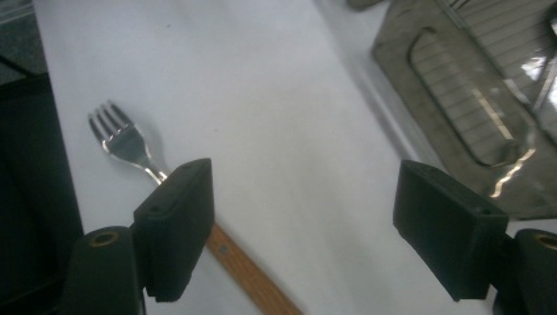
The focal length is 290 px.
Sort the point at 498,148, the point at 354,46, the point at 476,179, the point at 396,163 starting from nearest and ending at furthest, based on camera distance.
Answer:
the point at 498,148 < the point at 476,179 < the point at 396,163 < the point at 354,46

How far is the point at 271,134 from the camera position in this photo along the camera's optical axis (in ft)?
0.67

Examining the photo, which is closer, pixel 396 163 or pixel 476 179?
pixel 476 179

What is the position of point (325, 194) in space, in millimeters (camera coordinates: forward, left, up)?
(191, -31, -25)

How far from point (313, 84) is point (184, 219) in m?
0.17

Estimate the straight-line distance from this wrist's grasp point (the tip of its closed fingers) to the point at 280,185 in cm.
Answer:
8.3

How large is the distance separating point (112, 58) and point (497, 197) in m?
0.28

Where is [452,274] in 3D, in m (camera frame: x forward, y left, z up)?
(0.072, -0.044, -0.030)

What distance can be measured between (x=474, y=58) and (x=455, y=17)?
22mm

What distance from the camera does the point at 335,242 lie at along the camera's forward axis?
0.601 feet

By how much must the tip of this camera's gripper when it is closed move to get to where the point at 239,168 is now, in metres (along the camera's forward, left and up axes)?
(0.085, 0.035, -0.001)

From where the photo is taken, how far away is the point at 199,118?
208 mm

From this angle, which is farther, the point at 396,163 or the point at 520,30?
the point at 520,30

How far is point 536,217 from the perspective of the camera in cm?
14.9

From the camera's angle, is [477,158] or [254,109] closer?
[477,158]

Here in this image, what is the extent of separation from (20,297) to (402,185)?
22.8 cm

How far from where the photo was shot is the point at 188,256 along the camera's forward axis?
0.08 m

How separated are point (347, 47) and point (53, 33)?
0.779ft

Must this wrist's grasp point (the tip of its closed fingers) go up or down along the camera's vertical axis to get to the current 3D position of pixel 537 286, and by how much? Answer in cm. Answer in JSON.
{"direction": "down", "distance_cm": 1.7}

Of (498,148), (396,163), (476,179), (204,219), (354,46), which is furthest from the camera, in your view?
(354,46)

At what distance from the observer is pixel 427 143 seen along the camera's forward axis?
7.83 inches

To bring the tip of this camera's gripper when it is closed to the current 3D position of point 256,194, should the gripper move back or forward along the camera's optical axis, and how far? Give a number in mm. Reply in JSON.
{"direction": "forward", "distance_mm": 80}

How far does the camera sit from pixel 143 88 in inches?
8.49

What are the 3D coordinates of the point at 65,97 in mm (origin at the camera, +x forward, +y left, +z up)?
(214, 161, 45)

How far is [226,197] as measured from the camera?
0.19m

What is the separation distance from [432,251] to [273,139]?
0.14 meters

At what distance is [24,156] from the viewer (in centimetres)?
21.0
